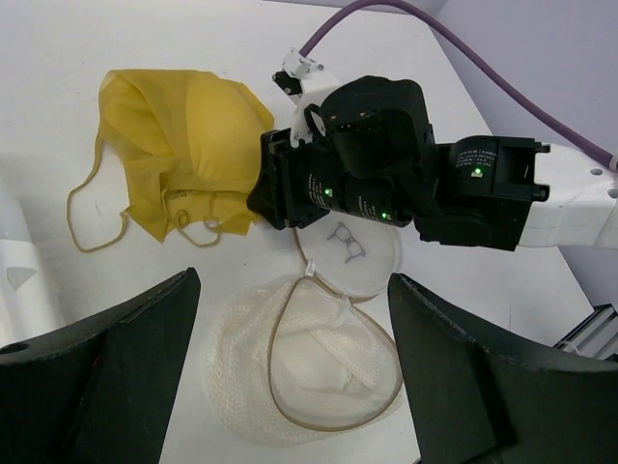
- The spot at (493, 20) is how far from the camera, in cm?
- 75.5cm.
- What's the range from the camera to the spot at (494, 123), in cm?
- 80.0cm.
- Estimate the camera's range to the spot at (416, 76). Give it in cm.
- 72.6cm.
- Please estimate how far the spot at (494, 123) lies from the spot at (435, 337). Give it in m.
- 0.837m.
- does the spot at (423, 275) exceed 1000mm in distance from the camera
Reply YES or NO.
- NO.
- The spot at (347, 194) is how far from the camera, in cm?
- 32.6cm.
